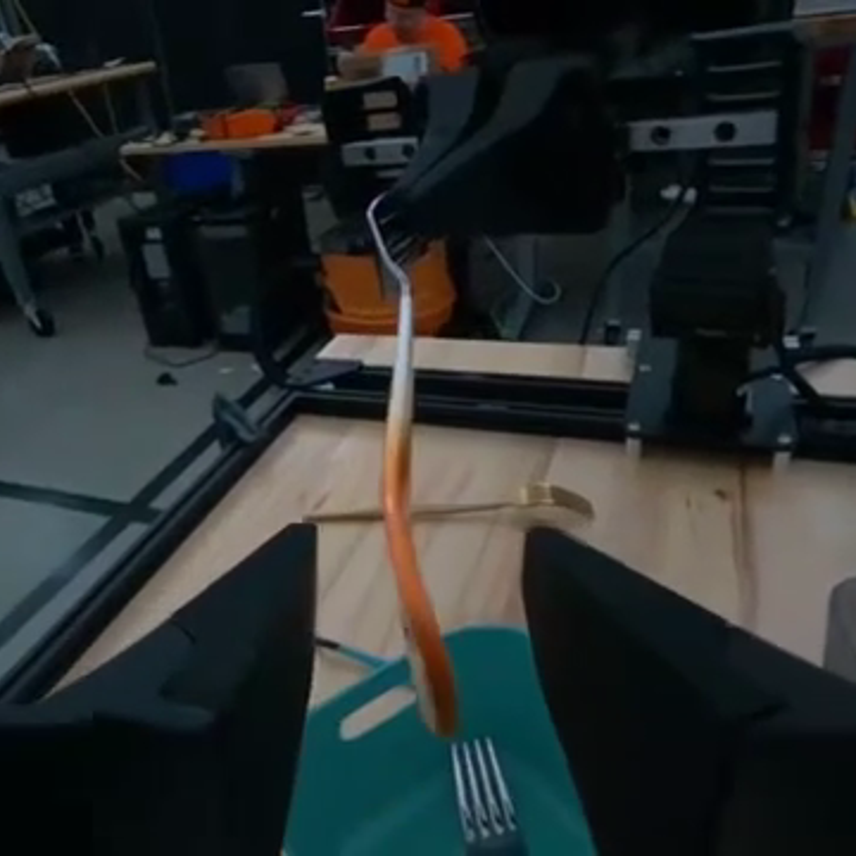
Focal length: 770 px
The Euclidean distance from the gripper fingertips to the tray @ (x=384, y=773) is 29.8 cm.
